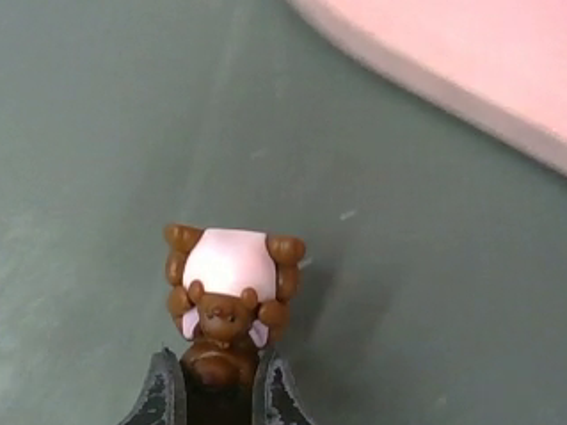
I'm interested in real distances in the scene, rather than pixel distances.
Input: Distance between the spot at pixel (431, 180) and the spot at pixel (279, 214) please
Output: roughly 1.5 in
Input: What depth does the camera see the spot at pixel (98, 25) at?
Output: That's 7.9 in.
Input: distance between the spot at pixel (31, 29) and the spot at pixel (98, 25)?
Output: My estimate is 0.8 in.
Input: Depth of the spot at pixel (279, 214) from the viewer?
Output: Roughly 7.1 in.
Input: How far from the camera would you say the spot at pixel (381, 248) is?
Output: Depth: 7.0 in.
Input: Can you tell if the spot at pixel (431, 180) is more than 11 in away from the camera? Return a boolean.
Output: false
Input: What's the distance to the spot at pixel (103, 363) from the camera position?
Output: About 6.9 in.
